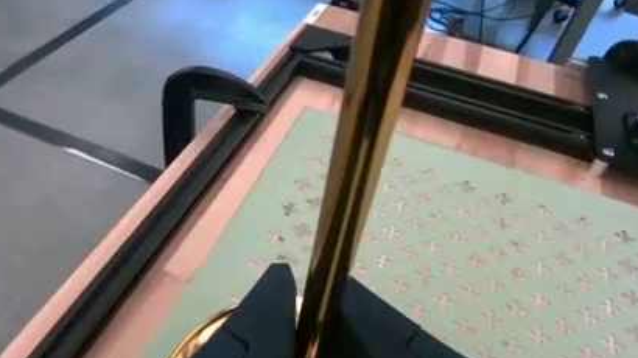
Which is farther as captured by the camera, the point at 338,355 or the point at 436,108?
the point at 436,108

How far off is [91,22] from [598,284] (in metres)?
2.707

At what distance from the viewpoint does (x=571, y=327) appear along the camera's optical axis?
37.6cm

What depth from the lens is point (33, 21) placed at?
248.9 cm

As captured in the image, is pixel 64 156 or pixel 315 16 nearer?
pixel 315 16

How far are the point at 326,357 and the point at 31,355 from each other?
274 millimetres

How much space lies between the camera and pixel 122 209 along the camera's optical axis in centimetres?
163.7

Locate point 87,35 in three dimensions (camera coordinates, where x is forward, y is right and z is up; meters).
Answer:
(2.448, -1.163, 0.725)

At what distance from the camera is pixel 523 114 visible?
0.559 metres

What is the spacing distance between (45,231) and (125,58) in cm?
109.4

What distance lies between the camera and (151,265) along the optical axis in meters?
0.363

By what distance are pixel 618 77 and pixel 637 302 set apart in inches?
11.99

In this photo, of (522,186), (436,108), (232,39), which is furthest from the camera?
(232,39)

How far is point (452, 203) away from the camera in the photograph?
45.8 centimetres

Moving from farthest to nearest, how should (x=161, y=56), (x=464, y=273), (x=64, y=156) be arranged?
1. (x=161, y=56)
2. (x=64, y=156)
3. (x=464, y=273)

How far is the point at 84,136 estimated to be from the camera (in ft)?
6.194

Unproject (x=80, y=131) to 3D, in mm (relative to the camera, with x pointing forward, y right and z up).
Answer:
(1908, -945, 189)

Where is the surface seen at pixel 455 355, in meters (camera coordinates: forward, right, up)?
(0.068, 0.018, -0.023)

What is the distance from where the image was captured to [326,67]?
57.4cm

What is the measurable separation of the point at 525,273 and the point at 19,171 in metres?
1.788

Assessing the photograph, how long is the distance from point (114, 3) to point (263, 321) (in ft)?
10.014

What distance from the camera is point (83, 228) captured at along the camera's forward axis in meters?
1.554

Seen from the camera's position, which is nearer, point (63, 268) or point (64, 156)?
point (63, 268)
